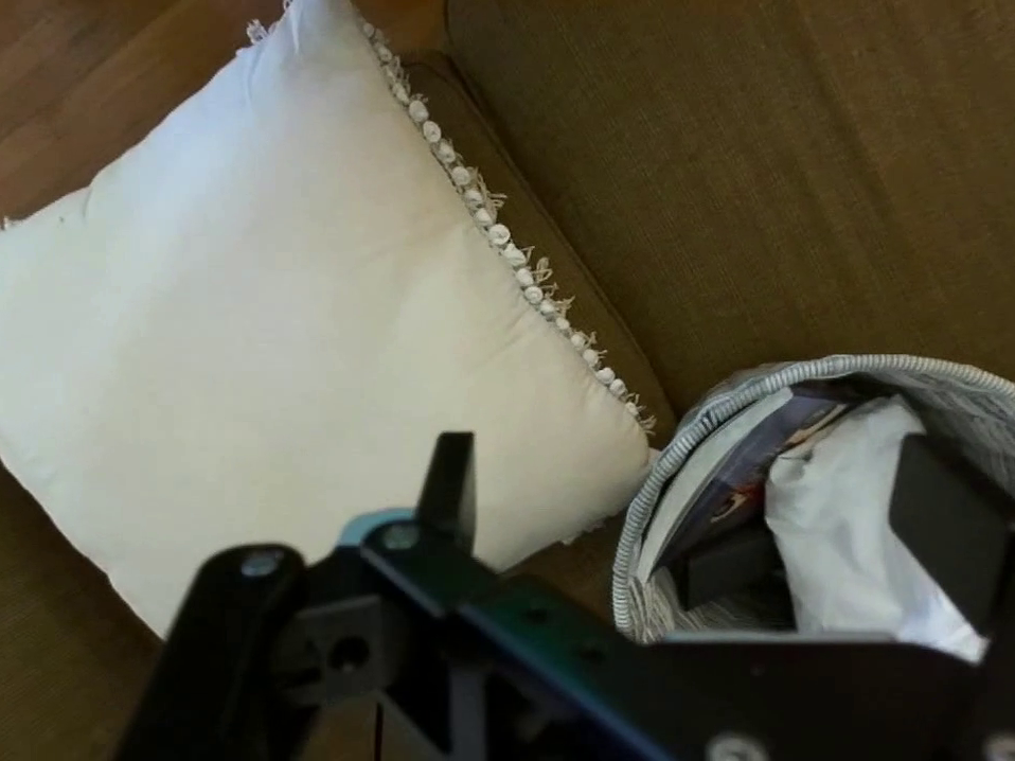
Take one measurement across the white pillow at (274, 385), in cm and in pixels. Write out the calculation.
Physical span ≈ 41.4 cm
Endpoints: (66, 536), (498, 225)
Apparent span = √((498 − 66)² + (536 − 225)²) = 532 px
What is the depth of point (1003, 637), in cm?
8.8
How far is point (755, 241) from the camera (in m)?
0.668
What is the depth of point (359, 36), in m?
0.557
